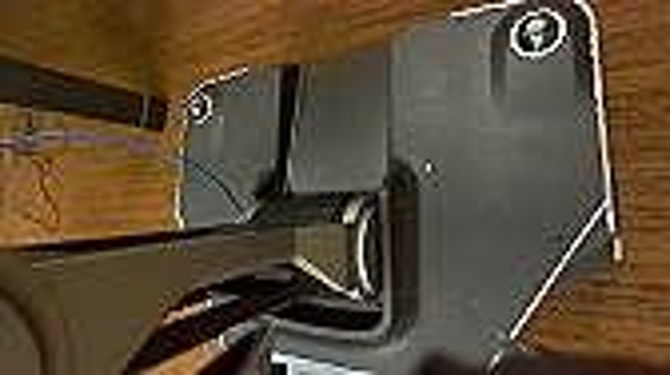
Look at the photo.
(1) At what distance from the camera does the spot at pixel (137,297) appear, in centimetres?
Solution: 19.9
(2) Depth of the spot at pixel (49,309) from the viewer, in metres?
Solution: 0.153
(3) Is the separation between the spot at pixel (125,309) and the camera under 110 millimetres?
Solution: No
